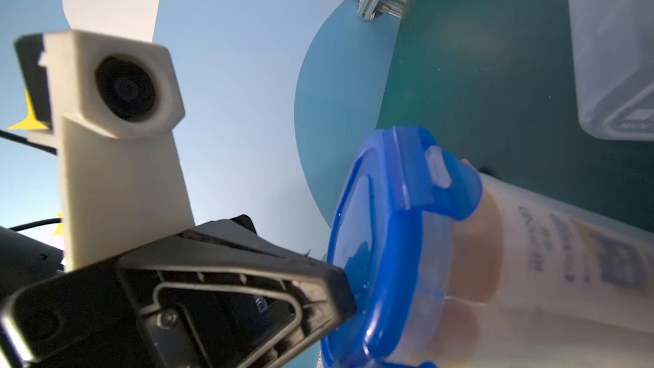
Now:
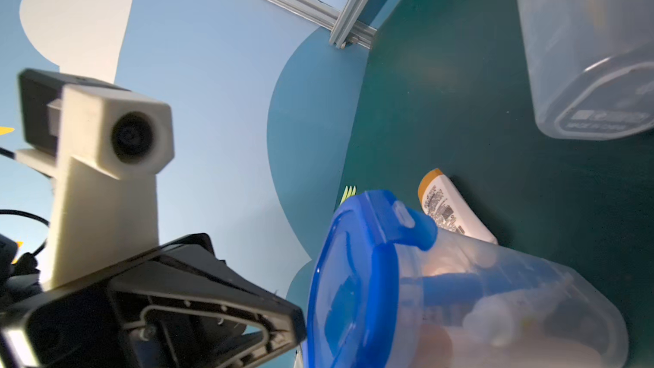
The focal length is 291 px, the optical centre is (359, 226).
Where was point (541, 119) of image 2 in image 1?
[587, 119]
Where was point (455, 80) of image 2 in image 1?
[492, 57]
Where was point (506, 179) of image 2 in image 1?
[543, 178]
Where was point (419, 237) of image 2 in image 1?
moved
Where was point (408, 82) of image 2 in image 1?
[440, 57]
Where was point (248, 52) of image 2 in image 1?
[274, 29]
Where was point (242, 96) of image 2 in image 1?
[270, 76]
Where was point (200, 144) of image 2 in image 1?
[230, 127]
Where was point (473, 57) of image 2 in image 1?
[513, 29]
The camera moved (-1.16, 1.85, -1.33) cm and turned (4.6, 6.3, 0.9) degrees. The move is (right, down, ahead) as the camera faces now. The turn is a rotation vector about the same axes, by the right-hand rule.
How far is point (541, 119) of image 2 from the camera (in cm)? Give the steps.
Same point in image 1: (587, 119)
Lens distortion: small, but non-square pixels can throw off triangulation
Depth: about 15.4 cm
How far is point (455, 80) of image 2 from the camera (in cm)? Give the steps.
Same point in image 1: (492, 57)
Lens distortion: small, but non-square pixels can throw off triangulation
Depth: about 33.4 cm
